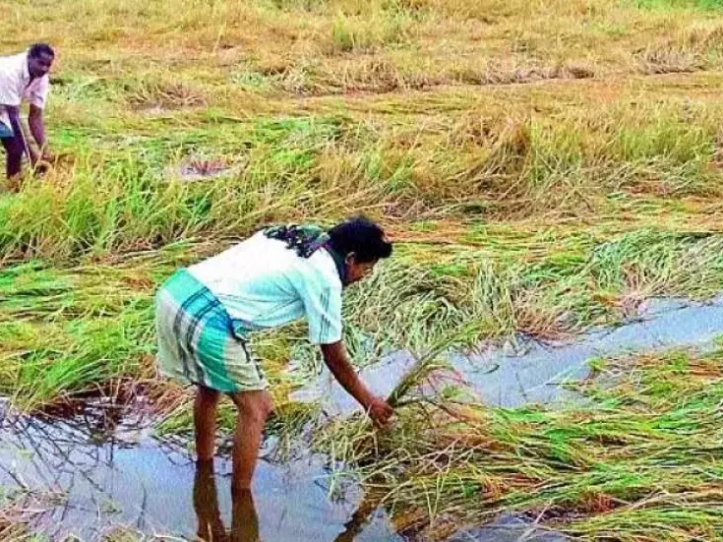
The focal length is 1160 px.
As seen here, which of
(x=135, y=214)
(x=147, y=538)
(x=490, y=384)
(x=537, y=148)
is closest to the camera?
(x=147, y=538)

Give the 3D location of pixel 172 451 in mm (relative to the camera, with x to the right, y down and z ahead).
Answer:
(-656, 629, 4018)

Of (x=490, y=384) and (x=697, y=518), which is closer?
(x=697, y=518)

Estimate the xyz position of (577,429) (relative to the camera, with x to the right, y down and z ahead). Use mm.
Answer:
(734, 537, 3919)

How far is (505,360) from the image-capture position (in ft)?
16.0

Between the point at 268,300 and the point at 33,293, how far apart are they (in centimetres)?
211

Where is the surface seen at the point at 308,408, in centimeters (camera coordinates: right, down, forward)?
(-19, 50, 422)

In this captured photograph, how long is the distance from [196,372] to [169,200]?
2.60 m

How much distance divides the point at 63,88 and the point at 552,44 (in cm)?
533

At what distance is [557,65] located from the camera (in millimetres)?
10908

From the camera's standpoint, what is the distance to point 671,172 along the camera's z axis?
23.4 feet

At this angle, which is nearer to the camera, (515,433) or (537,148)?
(515,433)

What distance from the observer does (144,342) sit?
4608 mm

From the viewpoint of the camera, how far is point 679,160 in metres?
7.30

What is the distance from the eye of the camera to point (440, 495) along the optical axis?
3655mm

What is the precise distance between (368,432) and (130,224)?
7.63ft

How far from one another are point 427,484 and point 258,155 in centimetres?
336

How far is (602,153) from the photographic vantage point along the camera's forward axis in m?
7.14

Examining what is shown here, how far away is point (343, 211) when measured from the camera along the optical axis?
6340 mm

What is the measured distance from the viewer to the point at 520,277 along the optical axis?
5.46 metres

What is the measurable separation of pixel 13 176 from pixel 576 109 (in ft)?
13.1

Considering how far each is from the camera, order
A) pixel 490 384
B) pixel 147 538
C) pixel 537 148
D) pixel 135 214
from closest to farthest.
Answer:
pixel 147 538 < pixel 490 384 < pixel 135 214 < pixel 537 148

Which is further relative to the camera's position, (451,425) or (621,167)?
(621,167)
